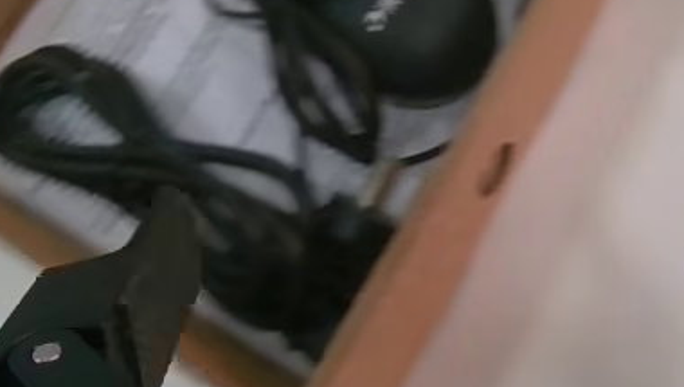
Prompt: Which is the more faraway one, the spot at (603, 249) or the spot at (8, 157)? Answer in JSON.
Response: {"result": "spot at (8, 157)"}

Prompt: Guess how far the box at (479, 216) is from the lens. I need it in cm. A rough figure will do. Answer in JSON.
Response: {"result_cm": 25}

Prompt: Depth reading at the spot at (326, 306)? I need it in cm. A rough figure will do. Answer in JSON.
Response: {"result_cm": 26}

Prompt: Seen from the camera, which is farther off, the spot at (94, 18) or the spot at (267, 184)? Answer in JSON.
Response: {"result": "spot at (94, 18)"}

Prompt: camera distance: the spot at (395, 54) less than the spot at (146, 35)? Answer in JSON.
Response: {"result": true}

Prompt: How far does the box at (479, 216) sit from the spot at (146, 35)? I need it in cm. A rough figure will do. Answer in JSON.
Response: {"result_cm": 16}

